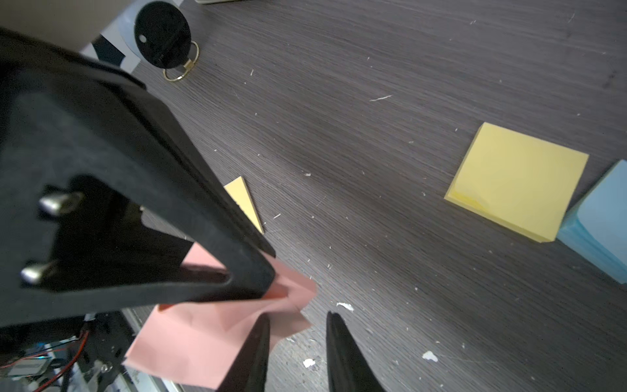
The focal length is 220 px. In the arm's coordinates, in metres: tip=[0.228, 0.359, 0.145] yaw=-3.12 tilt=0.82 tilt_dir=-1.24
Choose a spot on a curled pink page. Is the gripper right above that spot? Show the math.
Curled pink page: at (186, 346)
Going straight down, the gripper lands at: (303, 323)
Error right in the picture ≈ -0.045 m
Error up in the picture ≈ -0.008 m
Picture right, in the arm's axes = (cos(yaw), sin(yaw)) = (cos(-3.12), sin(-3.12)) = (-1.000, -0.022)
Picture up, in the arm's axes = (-sin(yaw), cos(yaw)) = (0.022, -1.000)
Move = error right × picture right + error up × picture up = -0.045 × (-1.000, -0.022) + (-0.008) × (0.022, -1.000) = (0.045, 0.009) m
Target = tip + move = (0.228, 0.359) + (0.045, 0.009) = (0.273, 0.368) m
Distance to move = √(0.045² + 0.009²) = 0.046 m
Lined up (within 0.02 m)? 0.046 ≥ 0.02, so no
